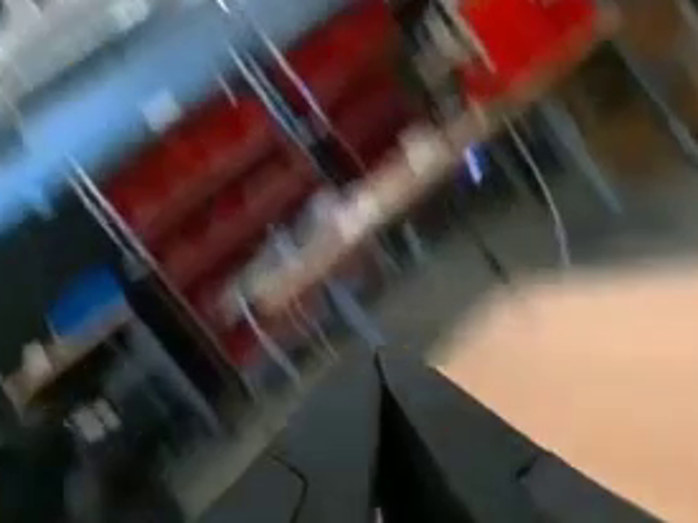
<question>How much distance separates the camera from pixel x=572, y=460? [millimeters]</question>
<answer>351</answer>
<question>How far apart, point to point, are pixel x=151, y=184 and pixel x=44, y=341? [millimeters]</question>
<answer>1029</answer>
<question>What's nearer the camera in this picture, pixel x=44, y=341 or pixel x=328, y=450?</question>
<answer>pixel x=328, y=450</answer>
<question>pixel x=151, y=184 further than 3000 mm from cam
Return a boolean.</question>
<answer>true</answer>
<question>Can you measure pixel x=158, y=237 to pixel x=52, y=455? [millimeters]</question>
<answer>3992</answer>
